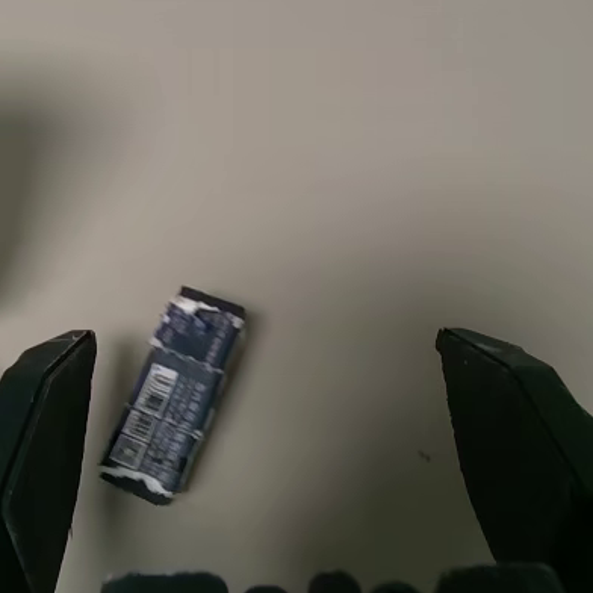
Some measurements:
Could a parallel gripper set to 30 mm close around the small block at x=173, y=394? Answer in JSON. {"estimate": true}
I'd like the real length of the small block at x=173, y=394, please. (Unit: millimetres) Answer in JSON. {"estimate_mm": 43}
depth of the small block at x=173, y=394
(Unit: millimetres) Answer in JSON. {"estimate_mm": 119}
